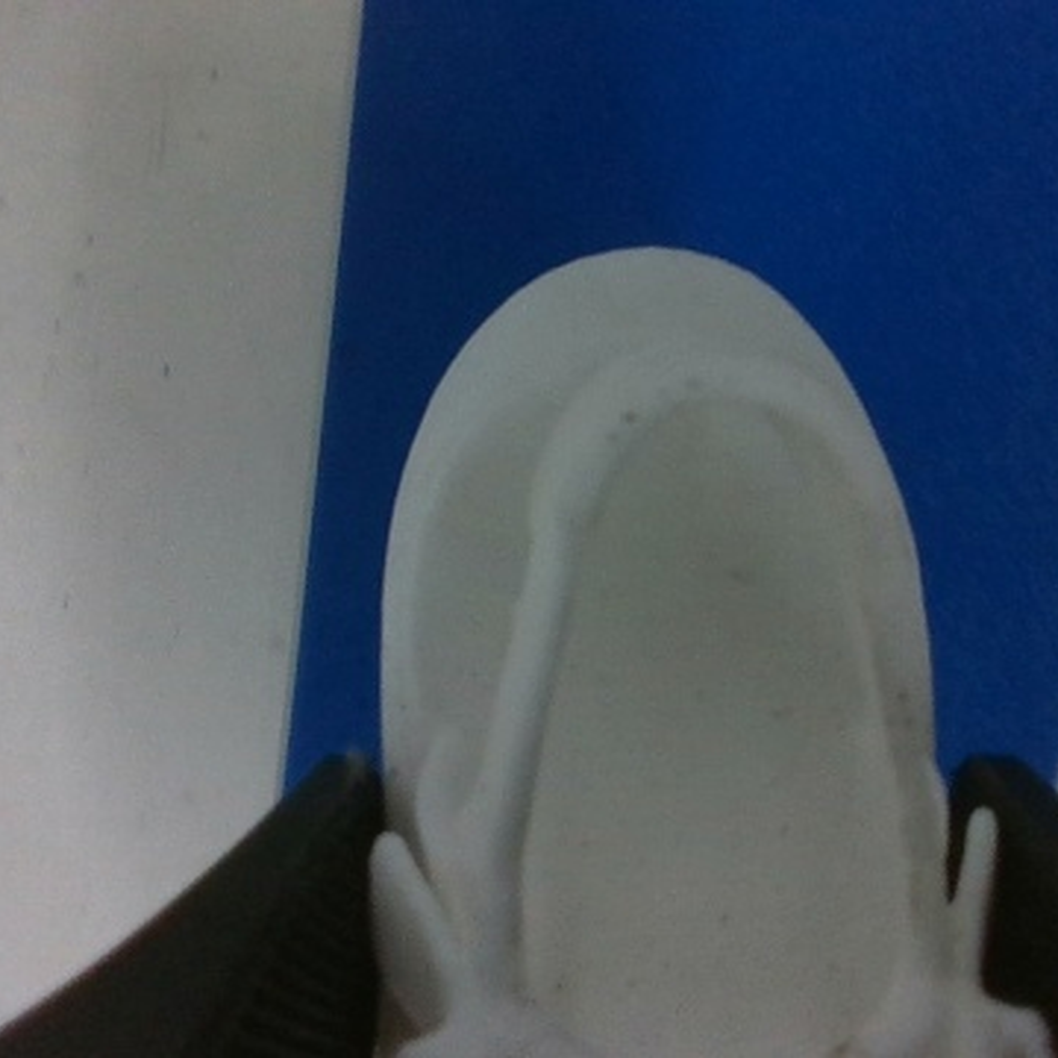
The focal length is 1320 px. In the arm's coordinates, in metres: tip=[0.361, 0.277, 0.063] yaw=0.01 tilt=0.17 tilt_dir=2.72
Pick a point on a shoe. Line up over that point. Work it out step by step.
Shoe: at (662, 850)
Spot straight below the gripper: (644, 894)
Offset right in the image ≈ 0.002 m
Offset up in the image ≈ 0.006 m
Image right, in the arm's axes = (cos(yaw), sin(yaw)) = (cos(0.01), sin(0.01)) = (1.000, 0.010)
Image up, in the arm's axes = (-sin(yaw), cos(yaw)) = (-0.010, 1.000)
Move = offset right × image right + offset up × image up = 0.002 × (1.000, 0.010) + 0.006 × (-0.010, 1.000) = (0.002, 0.006) m
New position = tip + move = (0.361, 0.277) + (0.002, 0.006) = (0.363, 0.283) m
Distance to move = √(0.002² + 0.006²) = 0.006 m
Lined up to begin with (within 0.02 m)? 0.006 < 0.02, so yes
